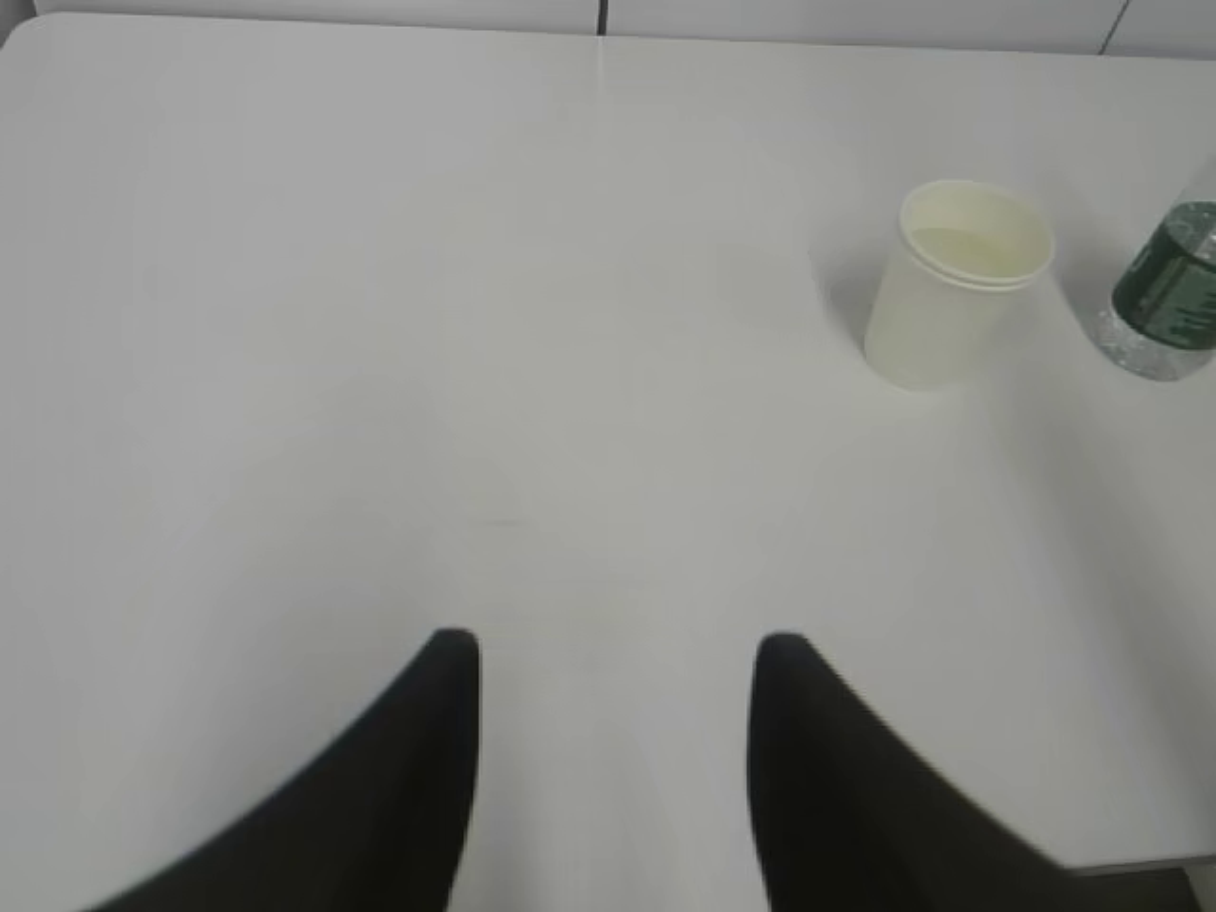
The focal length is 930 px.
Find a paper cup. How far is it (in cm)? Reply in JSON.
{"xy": [954, 282], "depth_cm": 41.1}
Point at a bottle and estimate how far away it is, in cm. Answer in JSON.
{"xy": [1169, 293], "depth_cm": 46.2}
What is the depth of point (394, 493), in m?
0.404
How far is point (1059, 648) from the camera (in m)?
0.388
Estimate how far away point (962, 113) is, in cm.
64.5
